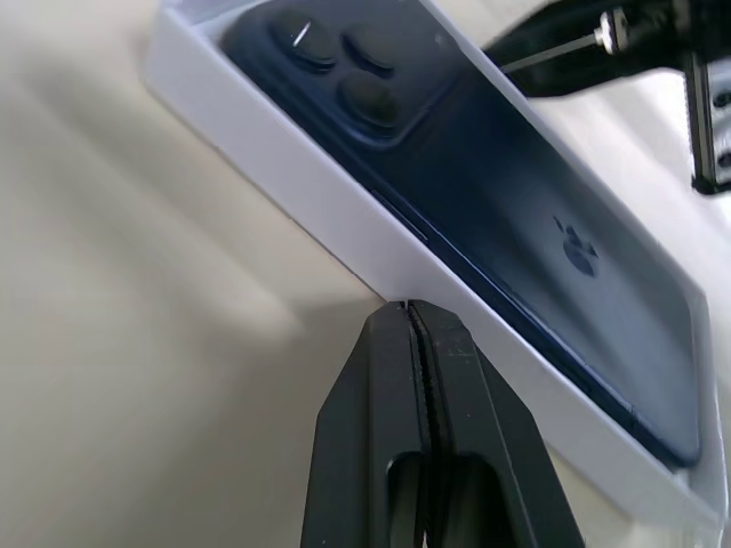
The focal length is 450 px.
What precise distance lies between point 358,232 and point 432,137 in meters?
0.030

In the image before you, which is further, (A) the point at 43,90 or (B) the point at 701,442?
(B) the point at 701,442

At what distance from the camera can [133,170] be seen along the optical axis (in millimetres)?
88

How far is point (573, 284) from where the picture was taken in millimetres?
117

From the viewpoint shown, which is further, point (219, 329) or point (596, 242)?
point (596, 242)

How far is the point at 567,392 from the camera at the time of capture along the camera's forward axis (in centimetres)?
10.0

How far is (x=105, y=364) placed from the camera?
0.074 meters

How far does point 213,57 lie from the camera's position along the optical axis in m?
0.083

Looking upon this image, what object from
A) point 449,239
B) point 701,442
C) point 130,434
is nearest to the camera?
point 130,434

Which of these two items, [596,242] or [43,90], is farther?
[596,242]

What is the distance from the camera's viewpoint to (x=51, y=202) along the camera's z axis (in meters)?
0.079

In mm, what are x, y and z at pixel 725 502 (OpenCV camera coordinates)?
(91, 57, 112)

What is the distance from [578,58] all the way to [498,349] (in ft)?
0.375

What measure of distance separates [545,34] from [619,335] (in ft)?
0.339

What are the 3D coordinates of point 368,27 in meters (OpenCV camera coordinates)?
(0.001, -0.061, 0.109)

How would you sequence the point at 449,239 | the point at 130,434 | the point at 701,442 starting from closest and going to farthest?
1. the point at 130,434
2. the point at 449,239
3. the point at 701,442

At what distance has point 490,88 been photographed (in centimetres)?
13.6

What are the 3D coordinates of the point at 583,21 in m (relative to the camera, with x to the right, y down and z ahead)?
(0.072, -0.085, 0.145)

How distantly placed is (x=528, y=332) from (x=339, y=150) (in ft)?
0.190

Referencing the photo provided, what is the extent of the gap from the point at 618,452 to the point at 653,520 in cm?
3.0

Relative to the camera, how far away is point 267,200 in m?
0.099

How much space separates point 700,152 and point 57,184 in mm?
182

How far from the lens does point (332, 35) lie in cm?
10.0
